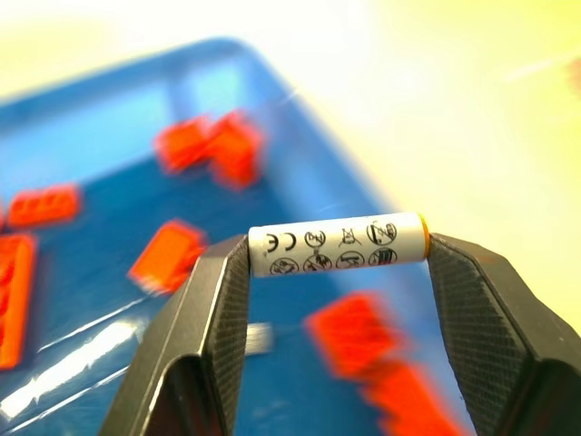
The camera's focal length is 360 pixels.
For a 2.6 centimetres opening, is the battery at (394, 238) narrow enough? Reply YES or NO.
YES

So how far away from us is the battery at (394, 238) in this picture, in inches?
3.7 inches

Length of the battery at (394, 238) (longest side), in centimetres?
4.8 centimetres

